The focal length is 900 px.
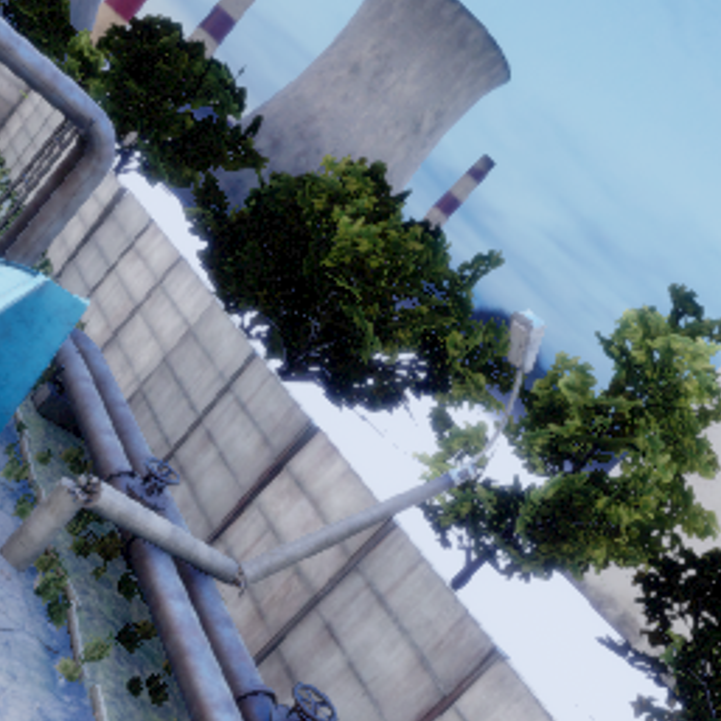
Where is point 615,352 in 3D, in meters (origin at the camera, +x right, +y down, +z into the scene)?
(5.48, -0.15, 21.38)

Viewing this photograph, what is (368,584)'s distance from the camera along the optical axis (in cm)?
1401

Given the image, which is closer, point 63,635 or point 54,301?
point 63,635

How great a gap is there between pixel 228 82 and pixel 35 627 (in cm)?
3066

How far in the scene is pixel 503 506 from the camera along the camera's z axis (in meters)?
19.5

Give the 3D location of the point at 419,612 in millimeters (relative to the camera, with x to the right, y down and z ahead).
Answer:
(761, 3680, 13202)

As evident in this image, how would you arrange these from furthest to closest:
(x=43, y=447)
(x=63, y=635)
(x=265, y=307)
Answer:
(x=265, y=307), (x=43, y=447), (x=63, y=635)

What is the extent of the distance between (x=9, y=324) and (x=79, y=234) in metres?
14.8

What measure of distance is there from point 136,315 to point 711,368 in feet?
44.7

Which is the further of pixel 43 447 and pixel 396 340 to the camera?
pixel 396 340

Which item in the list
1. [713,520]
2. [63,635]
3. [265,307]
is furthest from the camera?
[265,307]

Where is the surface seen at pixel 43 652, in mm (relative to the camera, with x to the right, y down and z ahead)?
(-4052, 3706, 10740)

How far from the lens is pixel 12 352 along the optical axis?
47.0 feet

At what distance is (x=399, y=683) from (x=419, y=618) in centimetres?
96

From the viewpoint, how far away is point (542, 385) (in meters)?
20.6

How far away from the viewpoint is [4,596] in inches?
434

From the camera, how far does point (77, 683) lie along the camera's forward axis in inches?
425

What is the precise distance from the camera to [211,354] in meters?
19.8

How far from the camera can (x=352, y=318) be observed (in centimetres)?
2314

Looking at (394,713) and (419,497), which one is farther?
(419,497)

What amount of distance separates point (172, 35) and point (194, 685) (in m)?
29.2

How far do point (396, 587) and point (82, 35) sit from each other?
36805 millimetres

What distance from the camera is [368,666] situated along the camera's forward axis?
43.3 ft
